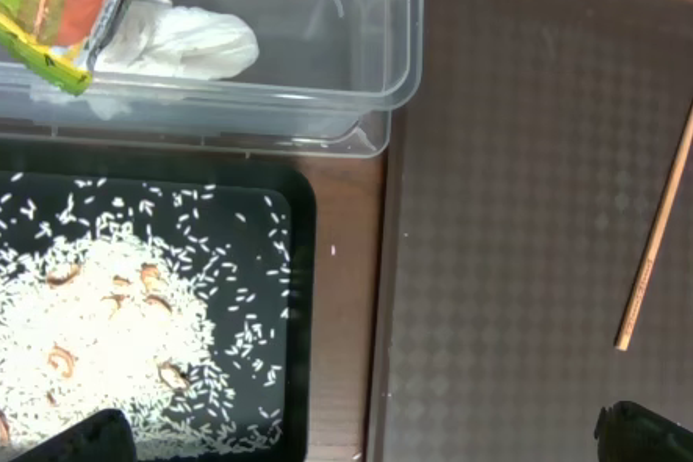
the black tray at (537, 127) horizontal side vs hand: right
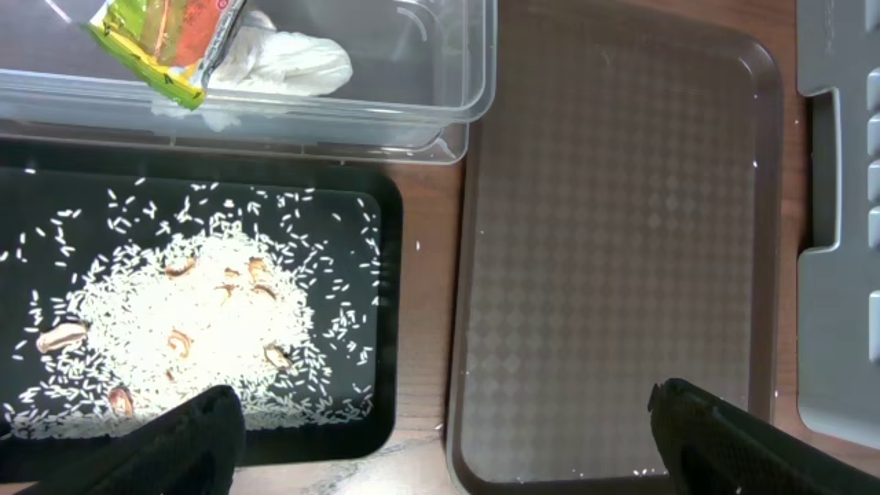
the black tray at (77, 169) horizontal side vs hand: left
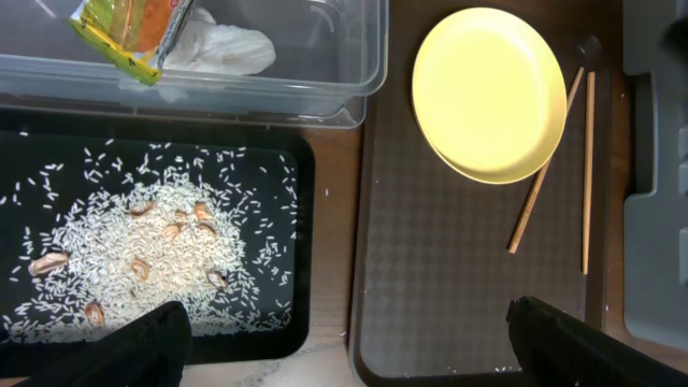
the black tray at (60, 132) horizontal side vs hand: left
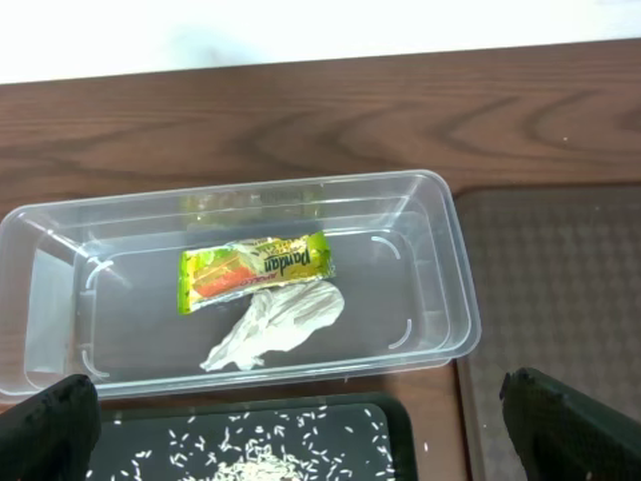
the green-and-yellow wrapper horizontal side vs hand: left
